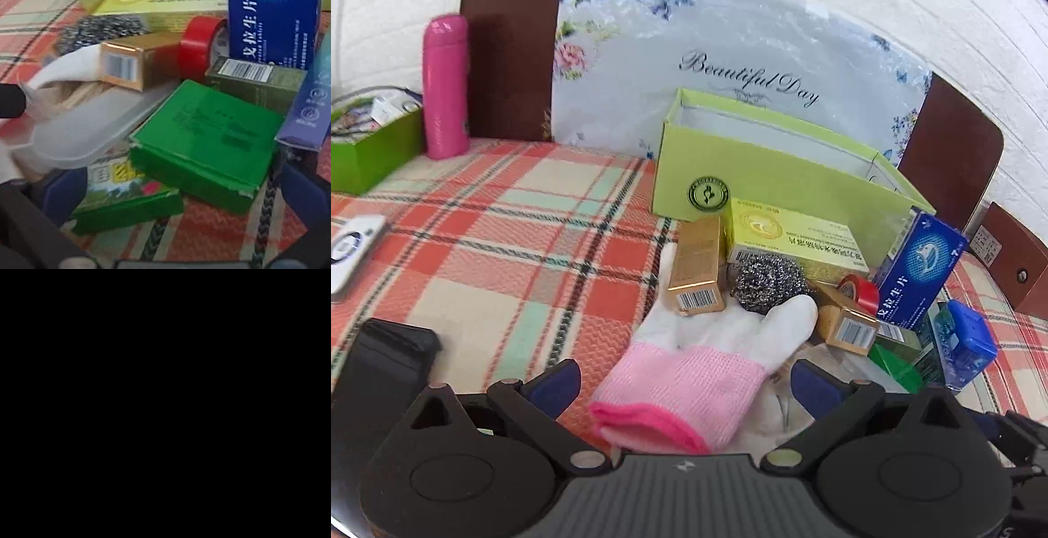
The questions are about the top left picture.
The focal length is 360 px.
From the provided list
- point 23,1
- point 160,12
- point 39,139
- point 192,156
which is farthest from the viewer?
point 23,1

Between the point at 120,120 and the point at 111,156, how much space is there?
2.0cm

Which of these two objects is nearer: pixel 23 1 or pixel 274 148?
pixel 274 148

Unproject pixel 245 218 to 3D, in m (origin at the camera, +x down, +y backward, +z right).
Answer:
(0.042, -0.172, 0.039)

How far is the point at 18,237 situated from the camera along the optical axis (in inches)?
2.90

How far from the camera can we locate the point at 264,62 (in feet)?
0.719

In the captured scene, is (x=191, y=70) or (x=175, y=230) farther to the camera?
(x=191, y=70)

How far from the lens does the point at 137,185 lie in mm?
175

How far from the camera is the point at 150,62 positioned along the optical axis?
200 mm

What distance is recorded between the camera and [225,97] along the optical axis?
0.631 ft

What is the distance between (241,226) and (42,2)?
384 millimetres

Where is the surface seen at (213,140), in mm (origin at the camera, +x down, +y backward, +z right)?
(3, -169, 22)

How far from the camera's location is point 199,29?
0.216m

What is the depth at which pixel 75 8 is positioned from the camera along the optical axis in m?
0.382

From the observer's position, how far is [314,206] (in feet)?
0.319

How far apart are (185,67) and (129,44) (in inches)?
1.56

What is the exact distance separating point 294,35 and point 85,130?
0.131 metres

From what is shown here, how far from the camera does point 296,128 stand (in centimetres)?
15.5

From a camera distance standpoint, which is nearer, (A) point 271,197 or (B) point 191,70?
(A) point 271,197

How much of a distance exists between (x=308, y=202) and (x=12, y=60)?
12.54 inches

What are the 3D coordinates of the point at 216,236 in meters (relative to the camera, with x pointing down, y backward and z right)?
(0.050, -0.168, 0.024)

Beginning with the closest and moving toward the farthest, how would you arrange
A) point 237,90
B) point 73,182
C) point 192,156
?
point 73,182, point 192,156, point 237,90

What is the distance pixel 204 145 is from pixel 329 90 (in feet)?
0.225
